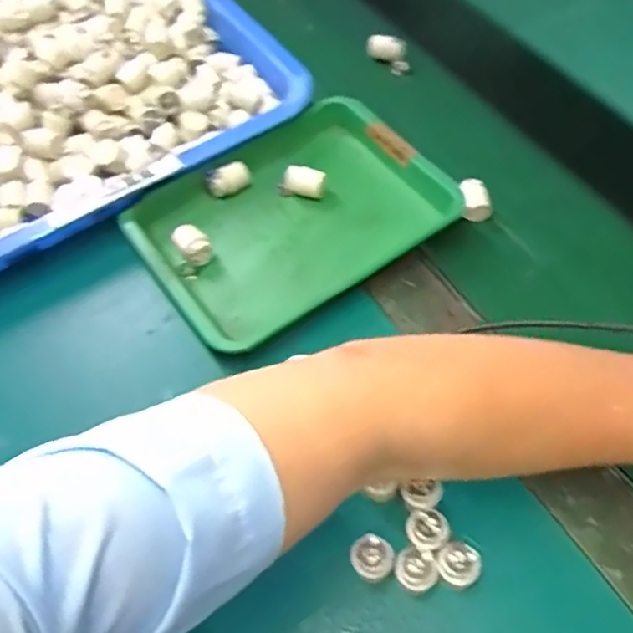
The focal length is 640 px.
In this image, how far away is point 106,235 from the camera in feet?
1.63

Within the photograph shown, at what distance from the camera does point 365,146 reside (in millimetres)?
534

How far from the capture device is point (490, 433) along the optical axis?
0.29 meters

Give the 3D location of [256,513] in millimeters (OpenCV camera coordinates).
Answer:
(-22, 73, 235)

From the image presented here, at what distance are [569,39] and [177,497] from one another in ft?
2.08

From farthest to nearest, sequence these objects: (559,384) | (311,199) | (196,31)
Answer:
1. (196,31)
2. (311,199)
3. (559,384)

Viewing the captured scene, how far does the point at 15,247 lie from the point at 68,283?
0.05 meters

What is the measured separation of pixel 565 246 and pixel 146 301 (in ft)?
1.07

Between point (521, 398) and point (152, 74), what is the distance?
436 millimetres

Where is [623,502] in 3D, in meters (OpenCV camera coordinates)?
(0.177, 0.108, 0.358)

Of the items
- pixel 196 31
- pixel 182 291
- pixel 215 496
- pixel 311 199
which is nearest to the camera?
pixel 215 496

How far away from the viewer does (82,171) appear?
1.664 feet

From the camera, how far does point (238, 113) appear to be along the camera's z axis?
545 millimetres

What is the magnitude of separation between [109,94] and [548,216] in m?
0.37

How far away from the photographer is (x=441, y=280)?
0.46 meters

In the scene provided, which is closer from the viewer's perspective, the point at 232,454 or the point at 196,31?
the point at 232,454

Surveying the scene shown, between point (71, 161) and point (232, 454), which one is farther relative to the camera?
point (71, 161)

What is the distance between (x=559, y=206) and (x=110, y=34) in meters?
0.42

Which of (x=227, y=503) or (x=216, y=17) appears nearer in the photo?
(x=227, y=503)

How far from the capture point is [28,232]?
1.499 feet

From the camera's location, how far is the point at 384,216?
0.47 meters

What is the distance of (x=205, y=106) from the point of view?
542 millimetres

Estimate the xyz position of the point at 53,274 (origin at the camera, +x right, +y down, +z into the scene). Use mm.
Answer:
(-200, -32, 499)
